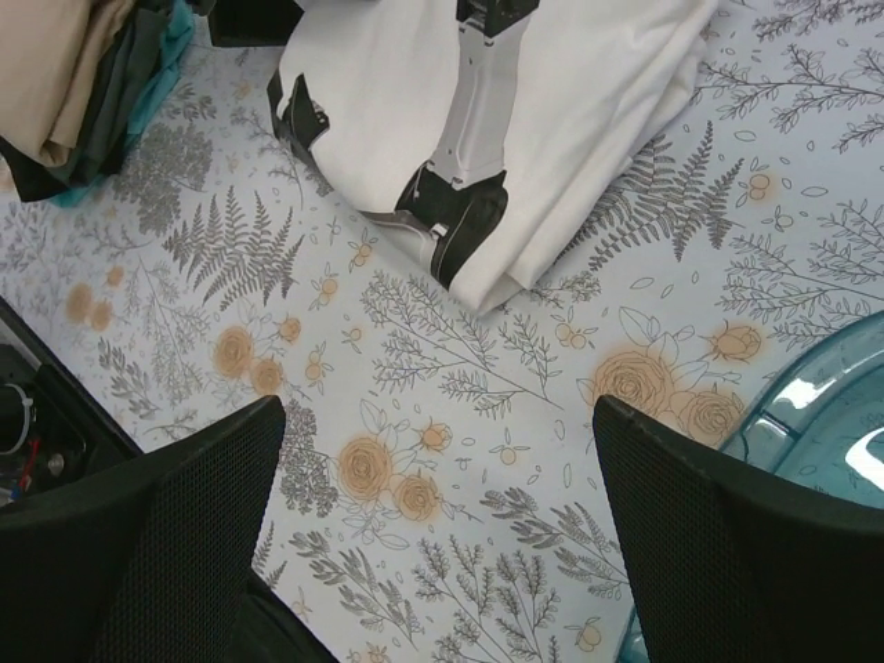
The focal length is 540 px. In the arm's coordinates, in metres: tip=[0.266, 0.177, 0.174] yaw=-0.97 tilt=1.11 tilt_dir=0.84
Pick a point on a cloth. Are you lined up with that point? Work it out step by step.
Cloth: at (605, 68)
Spot straight below the gripper: (575, 423)
Gap right in the image: about 0.033 m
Gap up in the image: about 0.180 m
Image right, in the arm's axes = (cos(yaw), sin(yaw)) = (cos(-0.97), sin(-0.97)) = (0.565, -0.825)
Image up, in the arm's axes = (-sin(yaw), cos(yaw)) = (0.825, 0.565)
Move = gap right * image right + gap up * image up = 0.033 * (0.565, -0.825) + 0.180 * (0.825, 0.565) = (0.167, 0.074) m
New position = tip + move = (0.266, 0.177) + (0.167, 0.074) = (0.433, 0.251) m
Distance to move = sqrt(0.167^2 + 0.074^2) = 0.183 m
Lined up (within 0.02 m)? 0.183 >= 0.02, so no
